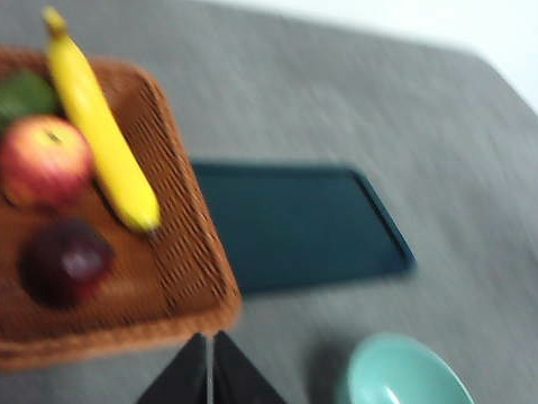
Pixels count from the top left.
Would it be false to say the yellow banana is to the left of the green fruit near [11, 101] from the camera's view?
Yes
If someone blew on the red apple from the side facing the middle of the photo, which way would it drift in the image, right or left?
Left
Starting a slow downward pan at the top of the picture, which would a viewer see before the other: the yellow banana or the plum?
The yellow banana
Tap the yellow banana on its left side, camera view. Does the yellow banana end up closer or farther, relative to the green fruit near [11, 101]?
Farther
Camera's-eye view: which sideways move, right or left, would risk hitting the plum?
Left
